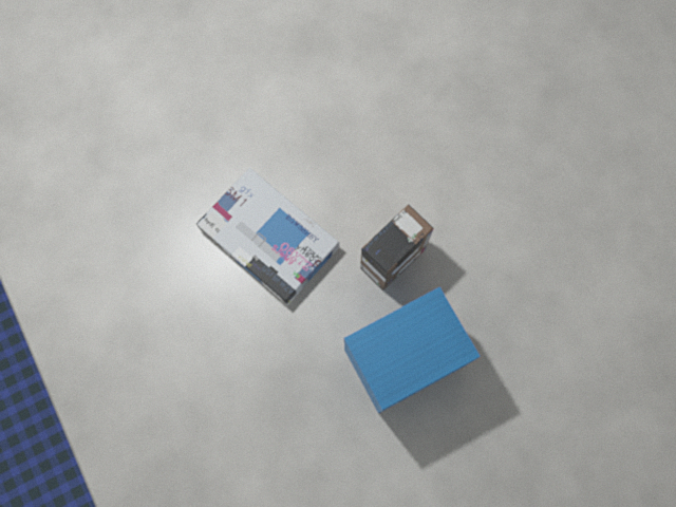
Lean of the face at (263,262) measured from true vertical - 90 degrees
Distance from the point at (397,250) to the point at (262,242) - 0.11 metres
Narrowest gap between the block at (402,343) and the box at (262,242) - 0.06 metres
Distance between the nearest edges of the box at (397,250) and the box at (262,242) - 0.02 metres
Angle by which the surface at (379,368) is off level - 0 degrees
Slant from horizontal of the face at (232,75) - 0 degrees
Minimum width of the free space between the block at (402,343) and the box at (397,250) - 0.03 metres
